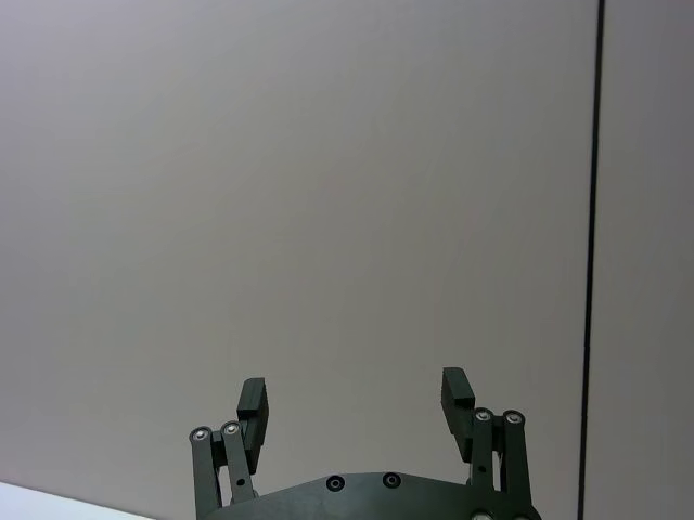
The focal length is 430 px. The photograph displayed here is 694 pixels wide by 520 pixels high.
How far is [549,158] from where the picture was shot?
0.299m

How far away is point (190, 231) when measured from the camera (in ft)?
1.317

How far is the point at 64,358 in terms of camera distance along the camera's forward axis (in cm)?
48.0

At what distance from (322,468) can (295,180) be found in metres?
0.267

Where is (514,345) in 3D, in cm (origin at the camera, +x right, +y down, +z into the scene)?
(13.0, 6.5, 32.6)

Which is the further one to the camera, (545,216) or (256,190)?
(256,190)

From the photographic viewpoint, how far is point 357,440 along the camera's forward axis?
1.254 ft

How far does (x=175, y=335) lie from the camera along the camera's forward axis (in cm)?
42.7

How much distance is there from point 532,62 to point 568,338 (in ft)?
0.653

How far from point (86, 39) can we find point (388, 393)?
429 mm

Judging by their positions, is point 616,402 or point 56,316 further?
point 56,316

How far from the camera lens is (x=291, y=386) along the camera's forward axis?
0.395 m

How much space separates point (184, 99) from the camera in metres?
0.380

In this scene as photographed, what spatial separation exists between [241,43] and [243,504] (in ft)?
1.155

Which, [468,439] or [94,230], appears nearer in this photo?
[468,439]

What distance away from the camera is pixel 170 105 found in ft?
1.264

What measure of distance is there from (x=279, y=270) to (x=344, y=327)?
0.077m

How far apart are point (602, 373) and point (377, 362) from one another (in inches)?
6.66

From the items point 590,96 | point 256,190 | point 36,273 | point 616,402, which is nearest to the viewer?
point 590,96

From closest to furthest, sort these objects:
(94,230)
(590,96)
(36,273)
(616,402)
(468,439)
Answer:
(468,439) → (590,96) → (616,402) → (94,230) → (36,273)

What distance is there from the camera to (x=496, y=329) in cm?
32.9

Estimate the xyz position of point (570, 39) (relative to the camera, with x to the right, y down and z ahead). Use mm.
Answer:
(151, -148, 283)

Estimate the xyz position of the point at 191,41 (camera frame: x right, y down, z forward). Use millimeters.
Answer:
(-133, -190, 368)
